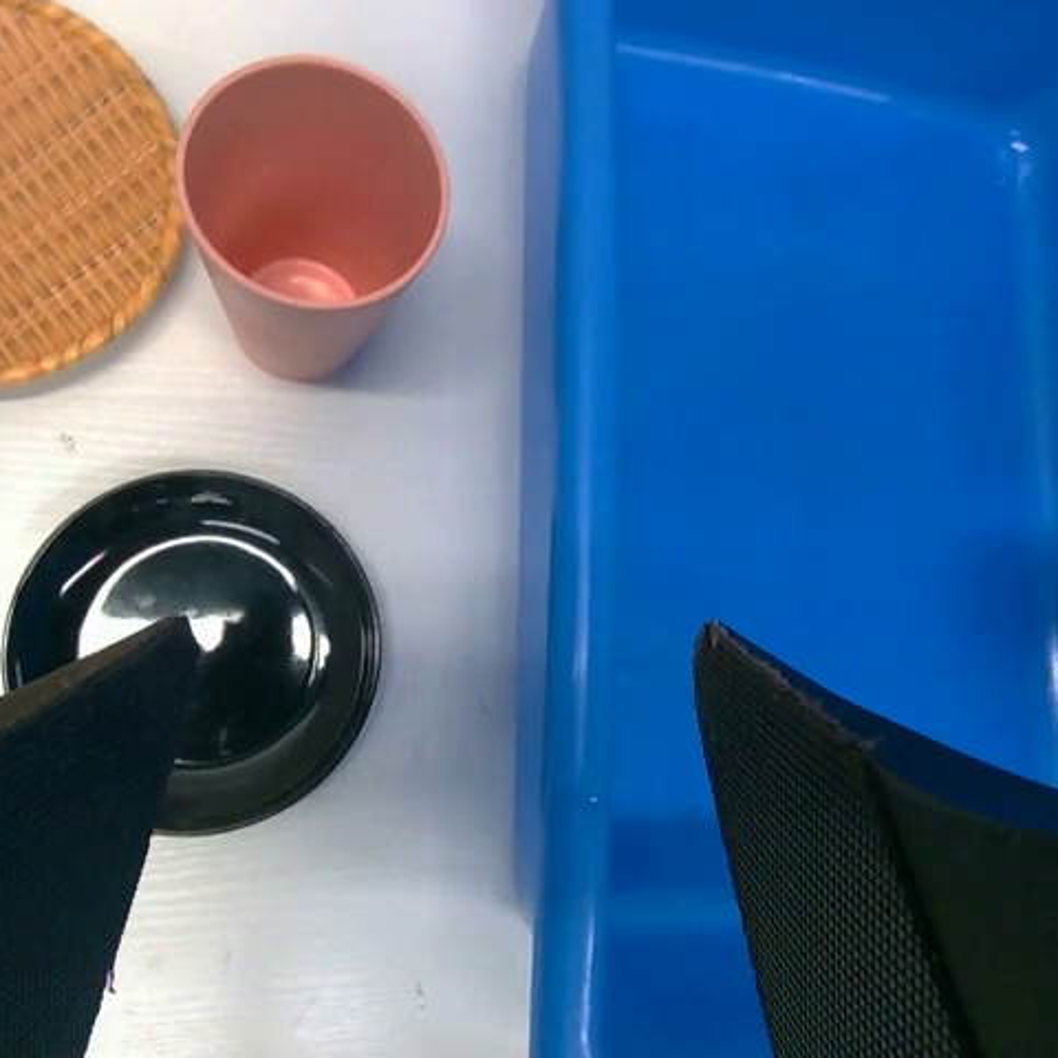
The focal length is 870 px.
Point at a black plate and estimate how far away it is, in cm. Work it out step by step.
Location: (225, 552)
Endpoints: (73, 515), (336, 763)
Span in pixels = √((336 − 73)² + (763 − 515)²) = 361 px
Physical span ≈ 14.7 cm
Distance from the camera = focal length × physical span / span in pixels = 870 × 14.7 / 361 = 35.4 cm
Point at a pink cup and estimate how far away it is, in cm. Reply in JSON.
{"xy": [314, 175], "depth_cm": 33.5}
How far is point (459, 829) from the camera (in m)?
0.388
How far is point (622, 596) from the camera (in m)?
0.417
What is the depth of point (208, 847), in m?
0.361
